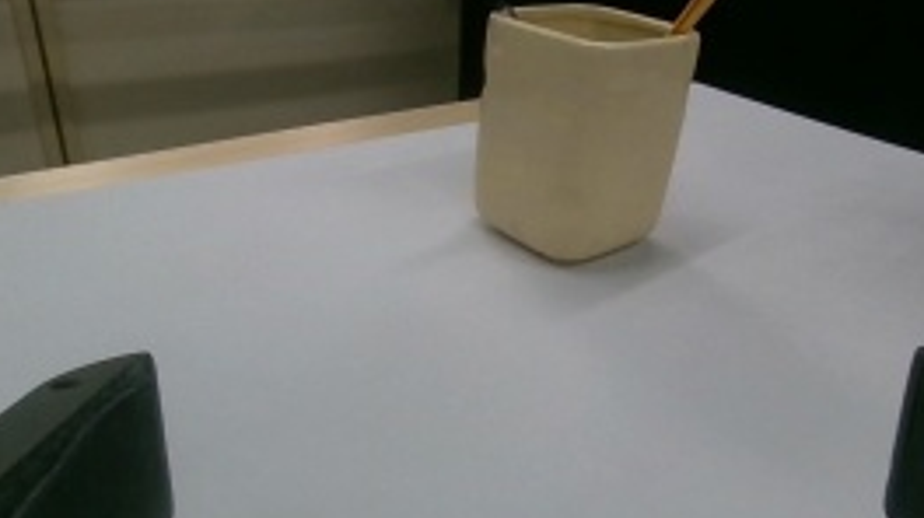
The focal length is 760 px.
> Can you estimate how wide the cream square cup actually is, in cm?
9.9
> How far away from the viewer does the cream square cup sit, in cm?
33.9
